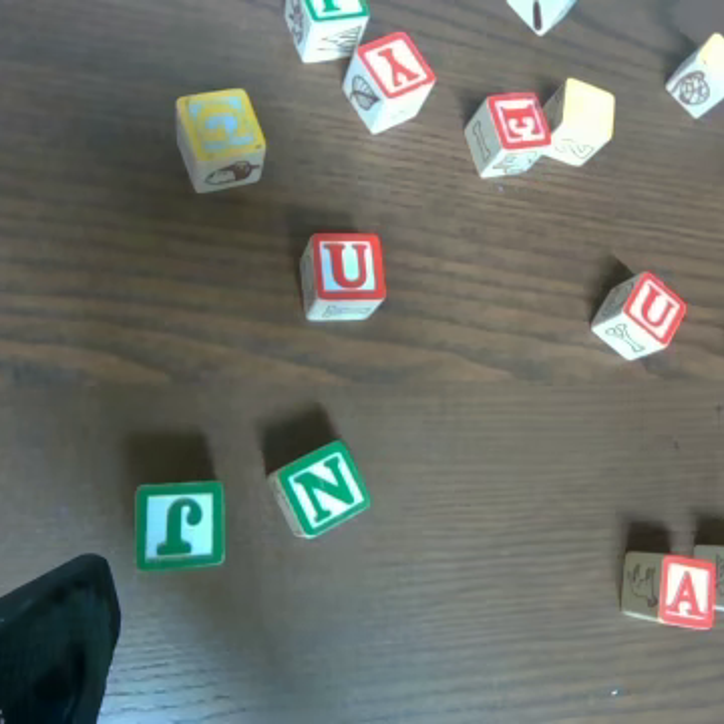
| distance from camera to the green block at (322, 491) | 25.5 cm |
| width of the green block at (322, 491) in scene | 3.2 cm |
| spatial distance the green block at (322, 491) to the cube at (706, 79) | 33.1 cm |
